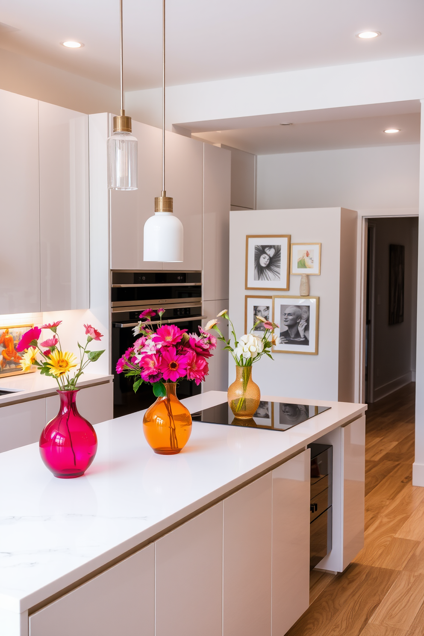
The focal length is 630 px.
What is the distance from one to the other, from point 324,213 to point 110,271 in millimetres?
2013

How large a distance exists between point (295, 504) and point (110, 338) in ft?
6.65

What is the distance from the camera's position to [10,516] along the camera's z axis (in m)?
1.54

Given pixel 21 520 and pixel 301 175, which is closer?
pixel 21 520

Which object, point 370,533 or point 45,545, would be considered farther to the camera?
point 370,533

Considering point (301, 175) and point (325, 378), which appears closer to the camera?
point (325, 378)

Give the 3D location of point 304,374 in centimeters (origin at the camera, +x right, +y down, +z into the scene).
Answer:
(77, 47, 525)

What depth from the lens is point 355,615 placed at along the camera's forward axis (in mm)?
2684

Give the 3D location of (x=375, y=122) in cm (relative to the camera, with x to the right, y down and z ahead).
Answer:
(136, -163, 523)

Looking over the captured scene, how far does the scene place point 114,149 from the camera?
181cm

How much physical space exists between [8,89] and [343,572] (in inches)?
132

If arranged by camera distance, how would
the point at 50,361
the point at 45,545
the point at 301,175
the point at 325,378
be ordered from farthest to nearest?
the point at 301,175, the point at 325,378, the point at 50,361, the point at 45,545

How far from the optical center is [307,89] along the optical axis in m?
4.29

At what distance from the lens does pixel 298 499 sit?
2.35 meters

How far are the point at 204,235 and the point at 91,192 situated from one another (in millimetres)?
1212

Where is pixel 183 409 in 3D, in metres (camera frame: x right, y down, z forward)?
(-0.10, 0.31, 2.14)

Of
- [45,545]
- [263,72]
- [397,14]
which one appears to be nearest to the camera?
[45,545]

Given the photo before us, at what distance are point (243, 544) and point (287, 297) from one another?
3.45 m

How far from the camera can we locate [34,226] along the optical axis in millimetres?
3621

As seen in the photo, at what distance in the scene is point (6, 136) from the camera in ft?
11.2

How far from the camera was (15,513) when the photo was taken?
61.4 inches

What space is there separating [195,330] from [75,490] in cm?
320

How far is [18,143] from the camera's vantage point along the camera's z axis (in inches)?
137
